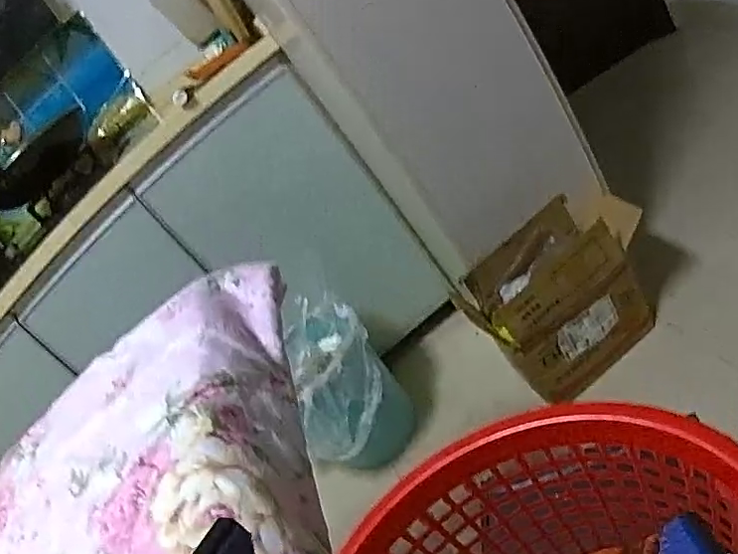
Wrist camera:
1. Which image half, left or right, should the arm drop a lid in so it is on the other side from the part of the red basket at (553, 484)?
Left.
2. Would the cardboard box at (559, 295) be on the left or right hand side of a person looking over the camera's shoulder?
Right.
